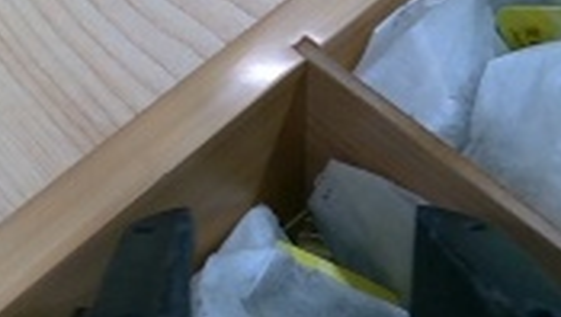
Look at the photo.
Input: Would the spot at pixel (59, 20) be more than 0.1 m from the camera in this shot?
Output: yes
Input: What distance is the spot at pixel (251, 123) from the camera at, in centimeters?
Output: Roughly 11.5 cm from the viewpoint.
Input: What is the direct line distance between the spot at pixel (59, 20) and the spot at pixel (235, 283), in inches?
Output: It comes to 5.4 in.
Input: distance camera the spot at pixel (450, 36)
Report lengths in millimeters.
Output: Maybe 139 mm.
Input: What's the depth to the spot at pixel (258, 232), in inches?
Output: The depth is 5.1 in.
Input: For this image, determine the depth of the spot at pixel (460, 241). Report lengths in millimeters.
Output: Estimated at 84 mm.
